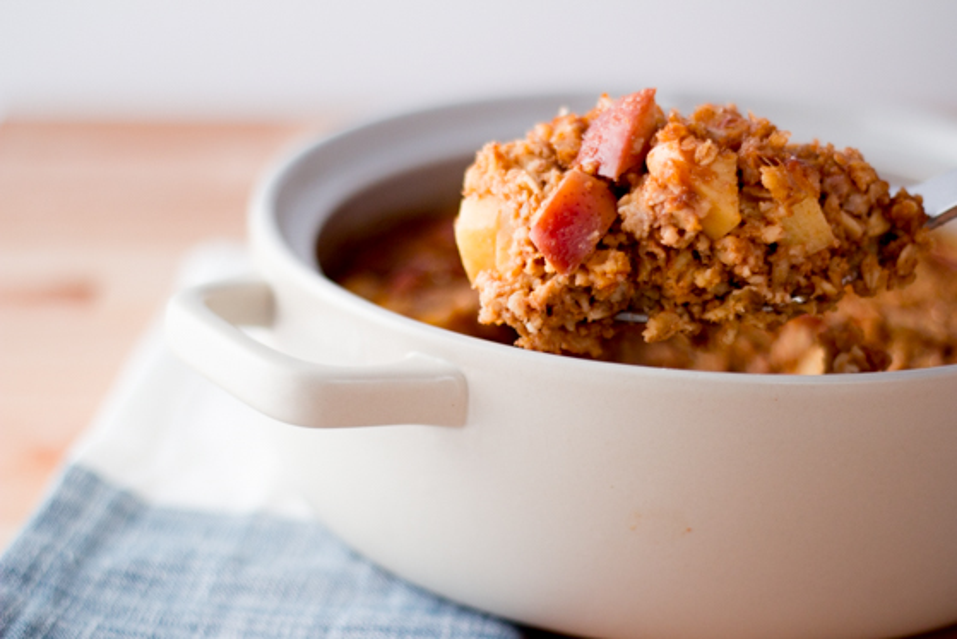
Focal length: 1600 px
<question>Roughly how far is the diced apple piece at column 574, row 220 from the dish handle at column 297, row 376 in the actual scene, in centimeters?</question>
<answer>6.2 cm</answer>
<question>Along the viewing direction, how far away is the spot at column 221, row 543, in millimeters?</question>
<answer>386 mm</answer>
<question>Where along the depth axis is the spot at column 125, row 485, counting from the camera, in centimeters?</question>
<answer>40.8 cm</answer>
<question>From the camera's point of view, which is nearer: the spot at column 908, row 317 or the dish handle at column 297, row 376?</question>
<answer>the dish handle at column 297, row 376</answer>
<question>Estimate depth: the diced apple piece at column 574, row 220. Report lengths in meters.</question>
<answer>0.301 m</answer>
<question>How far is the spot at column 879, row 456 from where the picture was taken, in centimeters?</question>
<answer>30.5 cm</answer>
